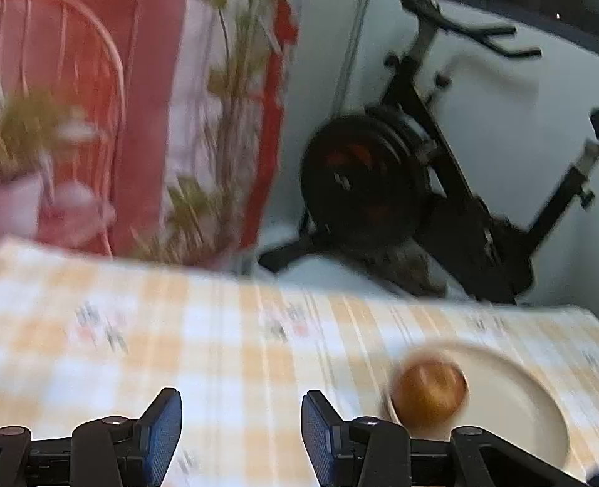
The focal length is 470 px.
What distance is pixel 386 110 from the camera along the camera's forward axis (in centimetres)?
138.4

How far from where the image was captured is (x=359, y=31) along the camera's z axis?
5.418 feet

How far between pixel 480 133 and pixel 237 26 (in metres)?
1.007

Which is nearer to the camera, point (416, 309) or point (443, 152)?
point (416, 309)

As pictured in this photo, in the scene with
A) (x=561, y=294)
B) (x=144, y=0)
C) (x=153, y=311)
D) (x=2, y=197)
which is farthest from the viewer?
(x=561, y=294)

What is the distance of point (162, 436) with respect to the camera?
10.4 cm

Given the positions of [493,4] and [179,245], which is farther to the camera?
[493,4]

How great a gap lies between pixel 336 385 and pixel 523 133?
4.307ft

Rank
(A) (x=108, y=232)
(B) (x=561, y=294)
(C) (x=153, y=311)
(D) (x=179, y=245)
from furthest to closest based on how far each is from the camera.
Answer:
(B) (x=561, y=294) → (D) (x=179, y=245) → (A) (x=108, y=232) → (C) (x=153, y=311)

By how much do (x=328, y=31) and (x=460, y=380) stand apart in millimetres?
1454

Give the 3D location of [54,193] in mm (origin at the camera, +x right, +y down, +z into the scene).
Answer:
(-334, -76, 582)

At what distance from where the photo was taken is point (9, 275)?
440 mm

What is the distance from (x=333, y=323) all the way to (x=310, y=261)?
1.128m

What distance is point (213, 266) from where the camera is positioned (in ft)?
3.434

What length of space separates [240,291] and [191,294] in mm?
58

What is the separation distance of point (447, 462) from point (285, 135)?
5.137 feet

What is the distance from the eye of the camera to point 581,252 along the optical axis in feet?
4.446

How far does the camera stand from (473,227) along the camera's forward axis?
1308 millimetres

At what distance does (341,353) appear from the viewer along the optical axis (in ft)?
1.507

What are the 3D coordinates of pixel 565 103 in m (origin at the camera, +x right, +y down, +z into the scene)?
(0.861, -0.462, 1.283)

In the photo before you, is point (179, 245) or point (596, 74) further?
point (596, 74)

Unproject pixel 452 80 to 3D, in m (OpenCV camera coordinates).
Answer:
(0.543, -0.571, 1.511)

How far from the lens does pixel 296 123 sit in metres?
1.619
